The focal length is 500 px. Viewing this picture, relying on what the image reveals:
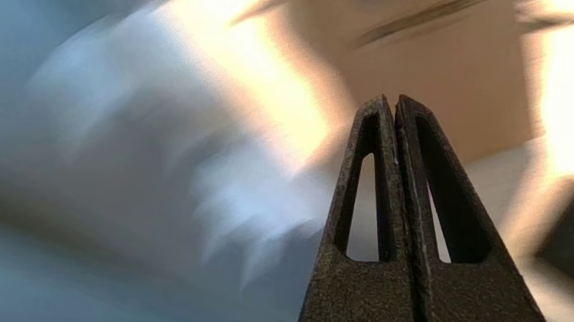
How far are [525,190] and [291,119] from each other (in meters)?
0.206

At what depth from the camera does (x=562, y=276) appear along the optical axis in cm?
30.6

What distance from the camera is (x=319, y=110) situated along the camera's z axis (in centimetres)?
44.0

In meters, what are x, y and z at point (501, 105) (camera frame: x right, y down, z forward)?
(0.145, -0.037, 0.319)

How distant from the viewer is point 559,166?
0.340 meters

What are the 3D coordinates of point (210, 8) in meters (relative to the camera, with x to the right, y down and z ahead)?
(-0.081, -0.162, 0.532)

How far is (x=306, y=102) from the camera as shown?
1.467ft

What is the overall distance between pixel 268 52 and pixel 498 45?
251mm

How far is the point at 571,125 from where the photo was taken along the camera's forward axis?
35.1 centimetres

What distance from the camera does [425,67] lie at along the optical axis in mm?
292

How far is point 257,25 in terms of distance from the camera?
50.4 cm

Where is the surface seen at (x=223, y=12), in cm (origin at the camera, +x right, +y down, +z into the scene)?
(-6.6, -15.6, 52.5)

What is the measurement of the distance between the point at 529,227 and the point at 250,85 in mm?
276

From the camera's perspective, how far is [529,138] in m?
0.348

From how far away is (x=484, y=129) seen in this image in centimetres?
33.4
